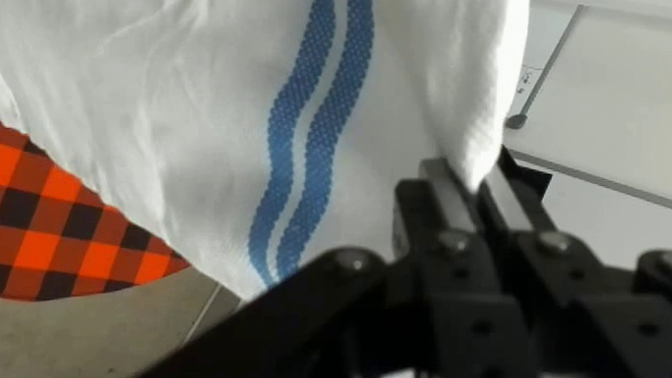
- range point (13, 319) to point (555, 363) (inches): 67.1
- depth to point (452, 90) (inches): 6.4
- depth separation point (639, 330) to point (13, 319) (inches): 59.9
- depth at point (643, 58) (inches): 74.4
